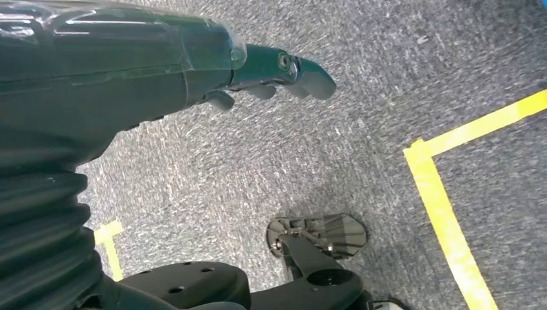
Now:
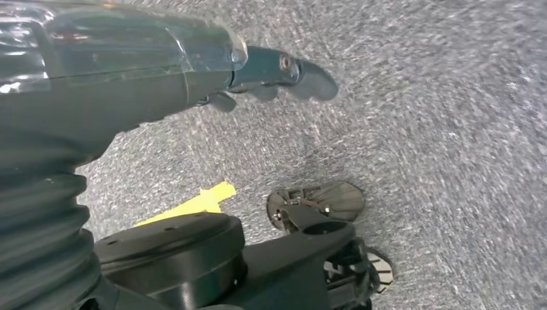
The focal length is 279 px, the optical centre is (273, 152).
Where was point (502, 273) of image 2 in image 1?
out of view
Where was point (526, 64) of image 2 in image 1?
out of view
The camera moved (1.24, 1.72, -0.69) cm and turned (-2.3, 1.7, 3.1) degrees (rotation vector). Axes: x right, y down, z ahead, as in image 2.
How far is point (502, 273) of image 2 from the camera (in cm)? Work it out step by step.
Same point in image 1: out of view, so can't triangulate
Depth by eye ~ 36.3 cm
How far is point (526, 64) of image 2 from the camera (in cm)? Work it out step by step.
Same point in image 1: out of view, so can't triangulate
Depth by eye ~ 35.0 cm
